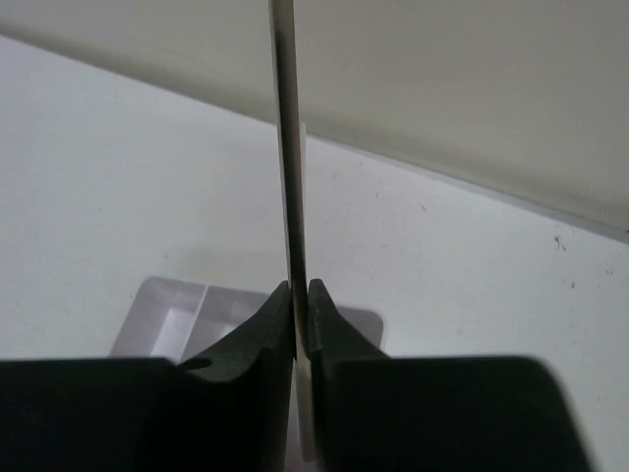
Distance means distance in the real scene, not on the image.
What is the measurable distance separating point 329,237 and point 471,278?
0.129 metres

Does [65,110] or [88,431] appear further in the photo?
[65,110]

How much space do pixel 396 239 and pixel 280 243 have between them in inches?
4.08

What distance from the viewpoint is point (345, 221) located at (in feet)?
1.154

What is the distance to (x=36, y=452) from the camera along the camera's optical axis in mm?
29

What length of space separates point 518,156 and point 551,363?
0.180 metres

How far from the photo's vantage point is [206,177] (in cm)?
35.8

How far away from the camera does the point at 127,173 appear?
0.352 m

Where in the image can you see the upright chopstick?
(286, 147)

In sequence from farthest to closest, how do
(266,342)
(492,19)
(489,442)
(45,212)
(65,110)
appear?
(65,110) > (45,212) > (492,19) > (266,342) > (489,442)

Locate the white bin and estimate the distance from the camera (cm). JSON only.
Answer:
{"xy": [172, 315], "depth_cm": 30.1}

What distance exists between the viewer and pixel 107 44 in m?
0.381

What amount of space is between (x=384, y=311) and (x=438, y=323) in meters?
0.046

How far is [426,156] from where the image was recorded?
1.272ft

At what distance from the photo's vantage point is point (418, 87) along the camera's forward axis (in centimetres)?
31.3

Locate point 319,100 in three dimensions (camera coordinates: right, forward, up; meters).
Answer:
(0.003, 0.361, 0.128)

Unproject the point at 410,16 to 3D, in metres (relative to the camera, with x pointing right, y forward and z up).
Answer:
(0.064, 0.262, 0.152)

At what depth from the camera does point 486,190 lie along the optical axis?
0.385 m

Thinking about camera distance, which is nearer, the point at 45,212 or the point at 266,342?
the point at 266,342
